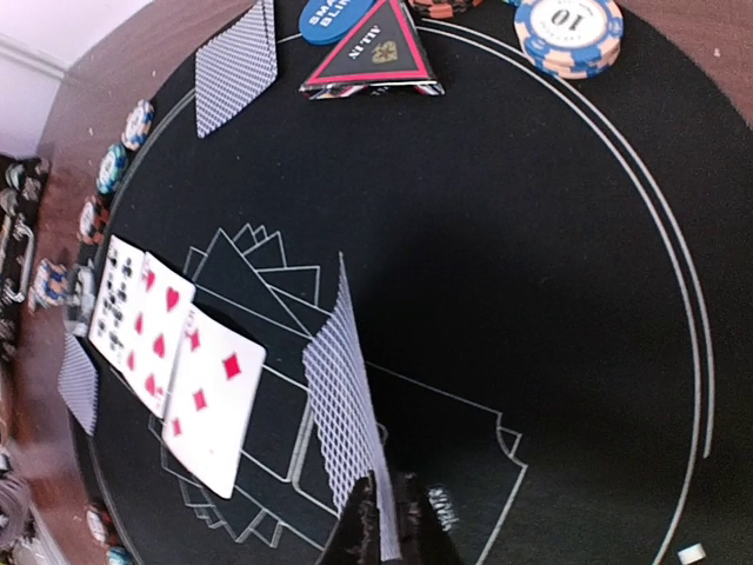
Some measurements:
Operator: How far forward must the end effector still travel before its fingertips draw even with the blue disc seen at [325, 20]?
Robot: 15.3 cm.
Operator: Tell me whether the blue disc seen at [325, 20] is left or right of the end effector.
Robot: Left.
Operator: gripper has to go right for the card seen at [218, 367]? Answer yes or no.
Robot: No.
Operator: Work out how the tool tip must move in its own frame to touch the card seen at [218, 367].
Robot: 8.1 cm to the left, 2.4 cm down, 8.5 cm forward.
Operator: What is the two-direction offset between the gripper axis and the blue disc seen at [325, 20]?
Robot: 3.2 cm to the left, 14.0 cm up.
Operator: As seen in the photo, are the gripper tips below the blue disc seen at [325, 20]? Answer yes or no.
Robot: Yes.
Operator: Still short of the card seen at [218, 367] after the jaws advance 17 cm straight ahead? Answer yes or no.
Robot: No.
